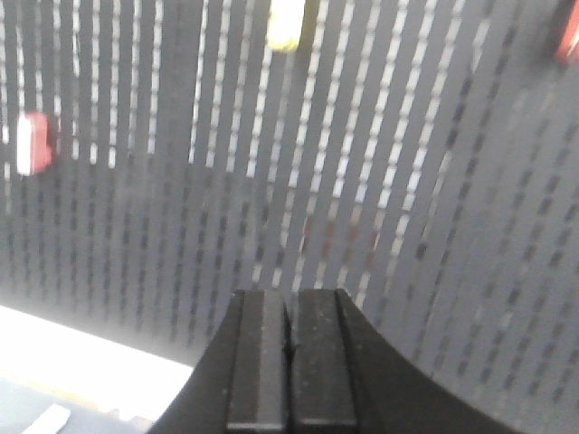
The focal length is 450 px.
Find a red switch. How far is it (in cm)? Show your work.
Pixel: (33, 151)
Edge pixels: (34, 112), (34, 173)
Apparent span = 173 - 112 = 61 px
Actual span: about 4.8 cm
Distance from the camera = focal length * actual span / apparent span = 450 * 4.8 / 61 = 35.4 cm
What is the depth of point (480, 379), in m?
0.328
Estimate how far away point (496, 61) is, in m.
0.272
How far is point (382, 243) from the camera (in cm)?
31.7
